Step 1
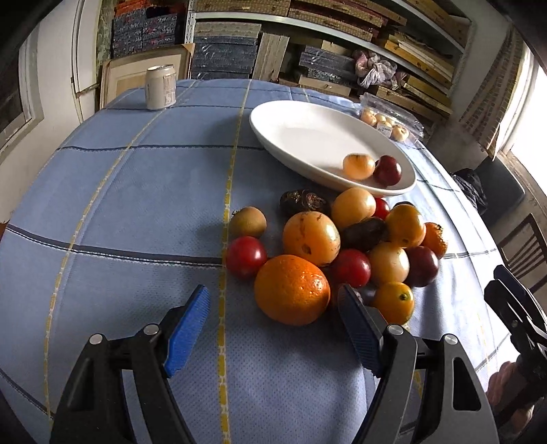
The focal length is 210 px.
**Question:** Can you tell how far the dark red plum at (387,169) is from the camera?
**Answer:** 0.229 meters

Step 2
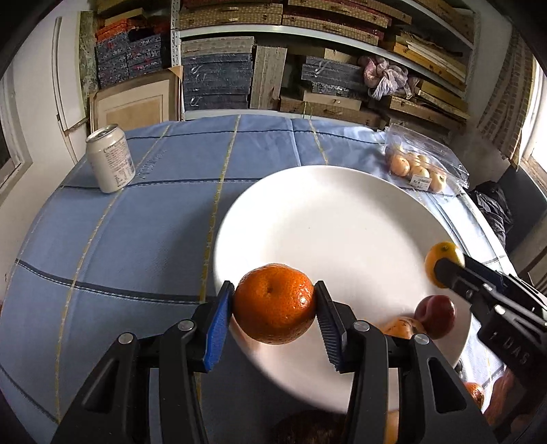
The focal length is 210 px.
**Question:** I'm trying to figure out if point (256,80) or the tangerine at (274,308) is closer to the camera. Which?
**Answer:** the tangerine at (274,308)

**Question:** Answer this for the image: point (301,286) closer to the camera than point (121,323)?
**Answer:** yes

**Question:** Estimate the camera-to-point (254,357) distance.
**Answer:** 0.104 meters

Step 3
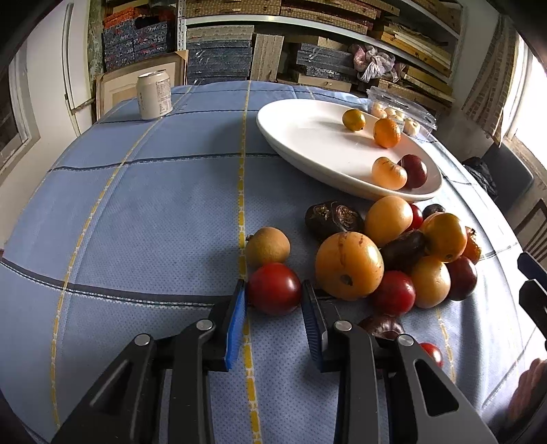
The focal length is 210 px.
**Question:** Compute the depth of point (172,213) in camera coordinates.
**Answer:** 0.164 meters

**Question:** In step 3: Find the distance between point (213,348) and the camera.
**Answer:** 0.070 meters

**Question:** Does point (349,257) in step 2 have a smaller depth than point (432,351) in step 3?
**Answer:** no

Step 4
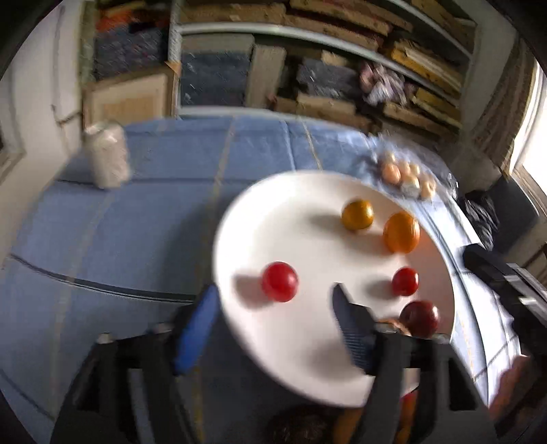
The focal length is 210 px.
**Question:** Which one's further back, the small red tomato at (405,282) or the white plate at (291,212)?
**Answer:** the white plate

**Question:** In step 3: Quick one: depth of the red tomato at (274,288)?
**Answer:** 0.108 meters

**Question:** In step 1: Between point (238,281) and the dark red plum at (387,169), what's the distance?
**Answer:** 0.219 meters

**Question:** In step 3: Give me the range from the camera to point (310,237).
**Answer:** 0.164 meters

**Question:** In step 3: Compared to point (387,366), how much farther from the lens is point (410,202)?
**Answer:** 0.100 meters

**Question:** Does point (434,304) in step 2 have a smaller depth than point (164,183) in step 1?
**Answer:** yes

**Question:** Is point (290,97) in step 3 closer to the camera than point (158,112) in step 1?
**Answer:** no

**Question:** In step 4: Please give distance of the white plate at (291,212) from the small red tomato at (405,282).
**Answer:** 0.145 meters

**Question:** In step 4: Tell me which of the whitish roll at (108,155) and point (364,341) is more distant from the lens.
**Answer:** the whitish roll at (108,155)

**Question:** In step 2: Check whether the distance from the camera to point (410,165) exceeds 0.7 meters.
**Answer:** no

